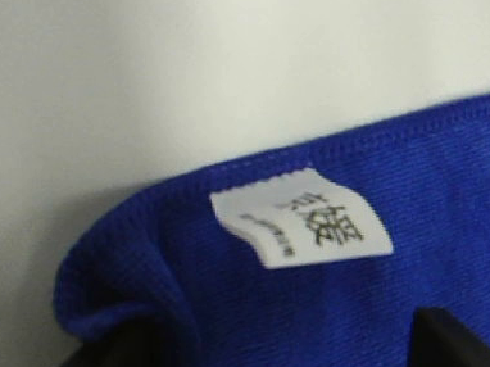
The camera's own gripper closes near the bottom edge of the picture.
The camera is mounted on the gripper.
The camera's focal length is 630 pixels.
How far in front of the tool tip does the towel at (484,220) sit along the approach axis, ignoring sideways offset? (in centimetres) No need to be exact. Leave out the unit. 5
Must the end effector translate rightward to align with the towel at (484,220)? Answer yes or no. Yes.
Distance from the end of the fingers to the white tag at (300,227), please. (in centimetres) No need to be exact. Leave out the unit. 3
